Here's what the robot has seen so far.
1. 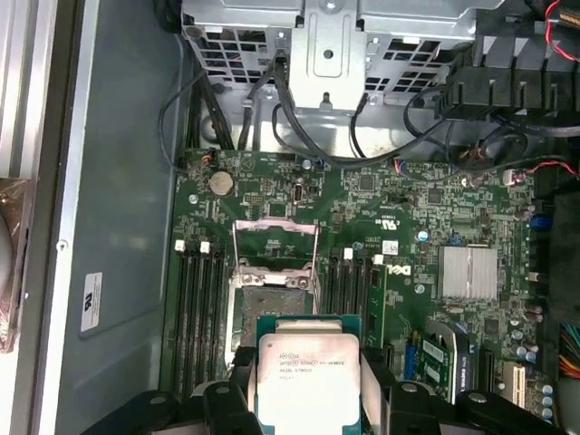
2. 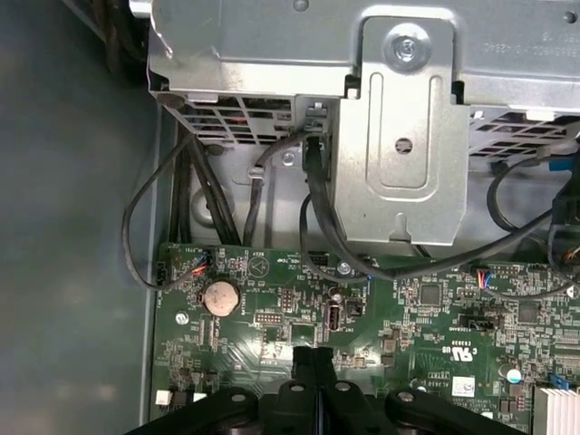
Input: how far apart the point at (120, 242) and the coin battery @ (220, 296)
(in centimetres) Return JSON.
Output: {"result_cm": 6.4}
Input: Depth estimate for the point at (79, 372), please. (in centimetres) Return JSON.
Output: {"result_cm": 14.2}
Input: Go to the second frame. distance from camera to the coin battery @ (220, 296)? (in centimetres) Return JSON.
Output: {"result_cm": 20.7}
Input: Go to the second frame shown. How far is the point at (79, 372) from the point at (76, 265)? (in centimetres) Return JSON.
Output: {"result_cm": 4.4}
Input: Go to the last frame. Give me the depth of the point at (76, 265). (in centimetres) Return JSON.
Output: {"result_cm": 13.5}
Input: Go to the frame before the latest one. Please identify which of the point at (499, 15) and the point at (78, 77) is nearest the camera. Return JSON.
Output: {"result": "point at (78, 77)"}
